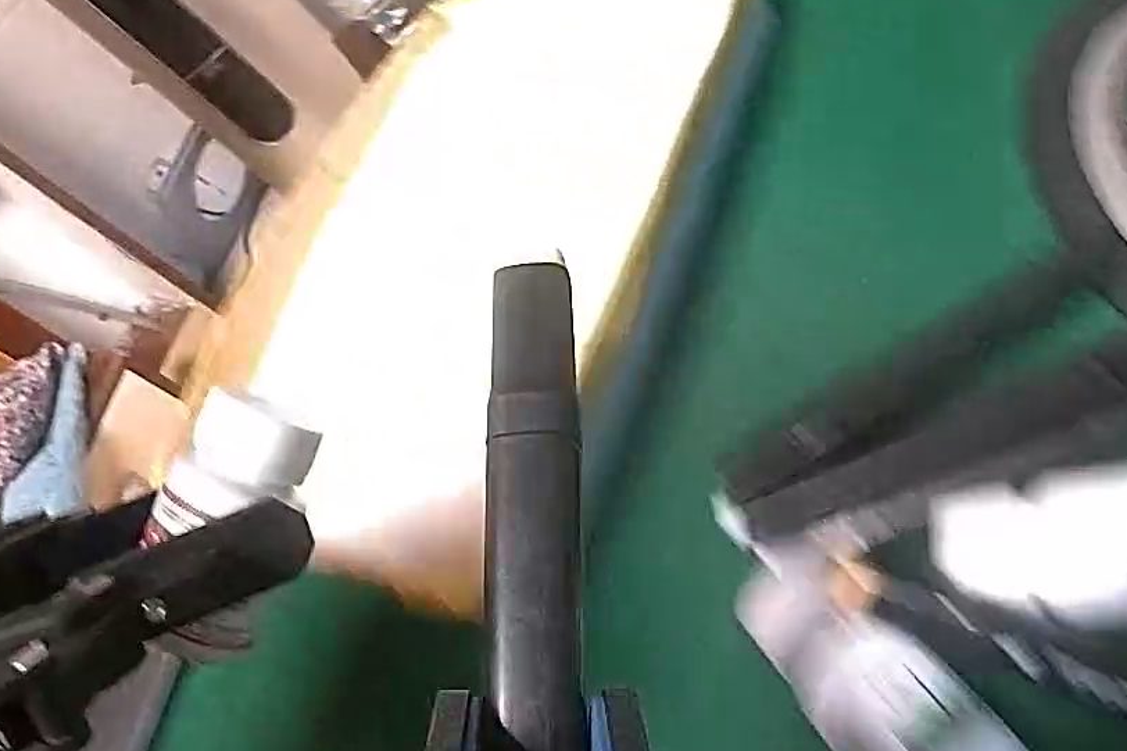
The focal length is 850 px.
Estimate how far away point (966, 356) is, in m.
0.198
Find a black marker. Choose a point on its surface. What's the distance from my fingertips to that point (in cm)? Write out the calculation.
Where the fingertips would meet: pixel (528, 739), depth ≈ 12.9 cm
Black marker: pixel (533, 593), depth ≈ 11.9 cm
Ahead = object depth − fingertip depth = 11.9 − 12.9 = -1.0 cm
Right of the fingertips ≈ 0.1 cm
Down from the fingertips ≈ -2.4 cm
Straight-line distance = √(ahead² + right² + down²) = √((-1.0)² + 0.1² + (-2.4)²) = 2.6 cm
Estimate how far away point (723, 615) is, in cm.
20.7
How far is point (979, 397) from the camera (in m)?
0.192
